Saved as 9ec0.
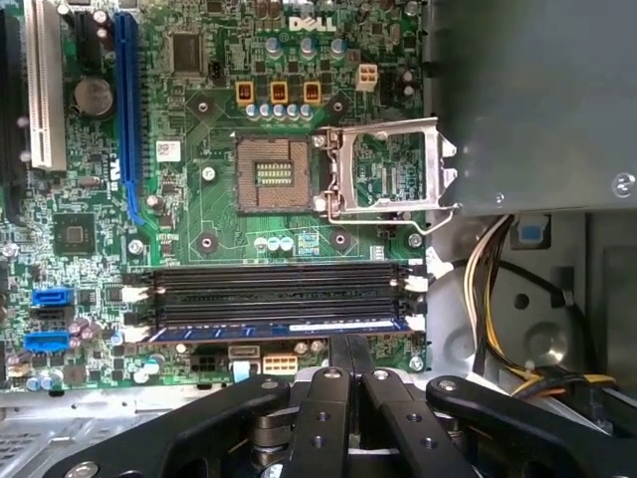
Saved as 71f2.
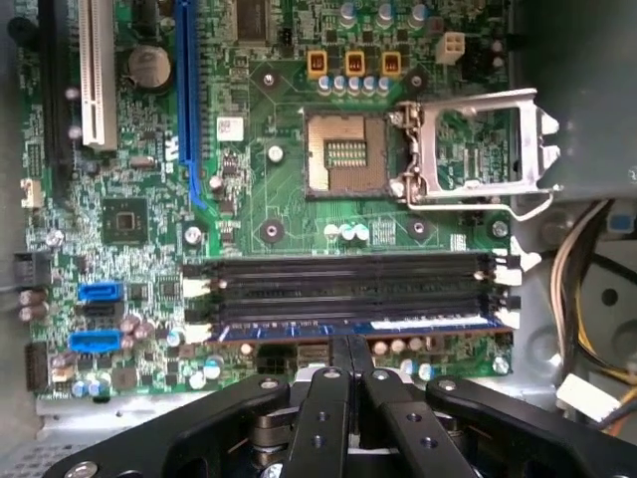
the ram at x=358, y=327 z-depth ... 18.6 cm
